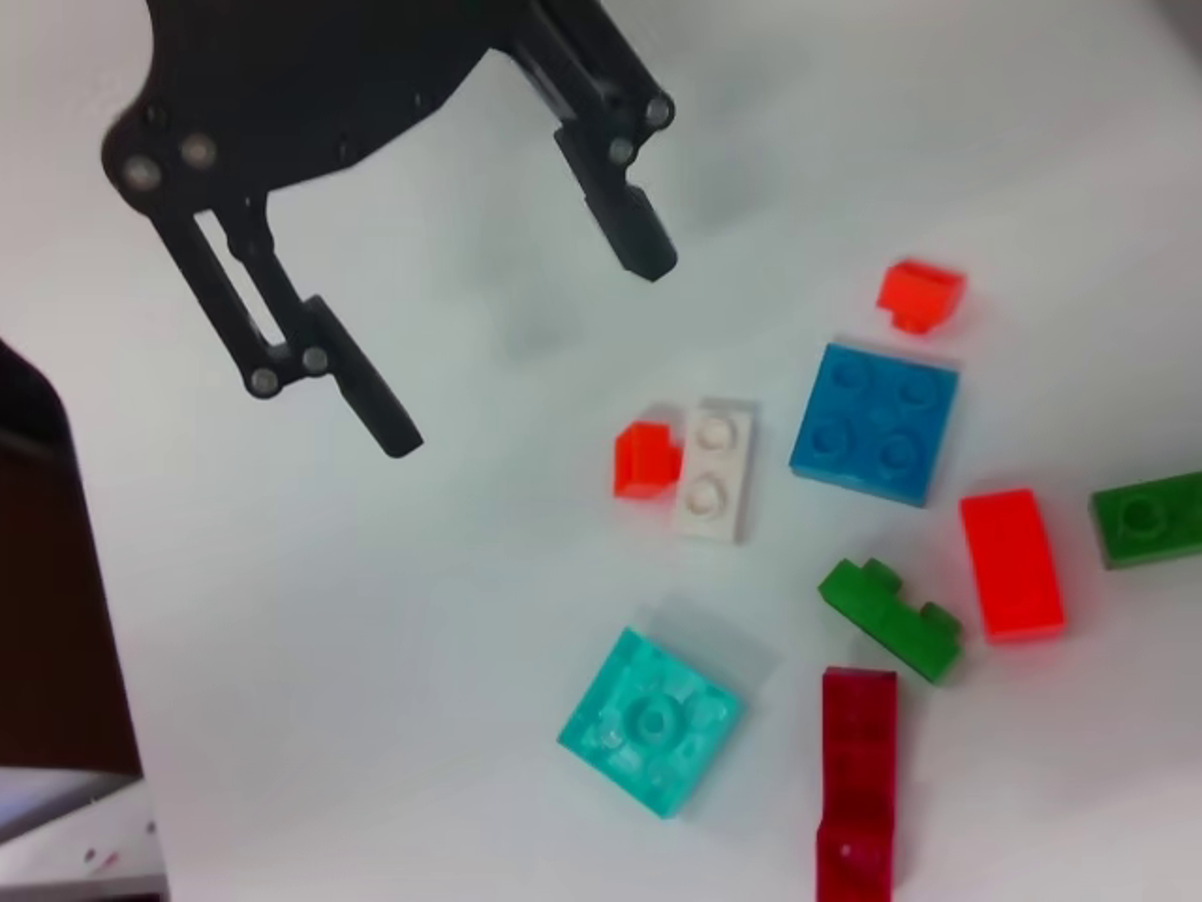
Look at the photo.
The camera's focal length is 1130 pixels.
Tell me the width of the small red block at (921, 292) in the real world. [meters]
Answer: 0.017 m.
